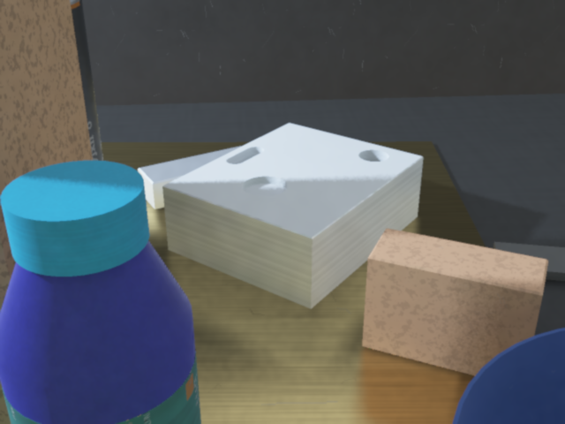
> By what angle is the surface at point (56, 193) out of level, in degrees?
0
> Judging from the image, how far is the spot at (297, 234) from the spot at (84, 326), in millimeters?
158
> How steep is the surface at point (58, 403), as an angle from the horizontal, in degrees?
90
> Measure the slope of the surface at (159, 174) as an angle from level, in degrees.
0
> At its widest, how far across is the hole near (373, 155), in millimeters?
16
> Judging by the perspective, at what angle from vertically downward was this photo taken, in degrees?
62
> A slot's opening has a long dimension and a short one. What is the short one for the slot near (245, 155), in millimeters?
10
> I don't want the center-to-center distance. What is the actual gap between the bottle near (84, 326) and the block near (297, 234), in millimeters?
107
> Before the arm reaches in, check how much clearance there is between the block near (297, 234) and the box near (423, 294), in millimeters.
27
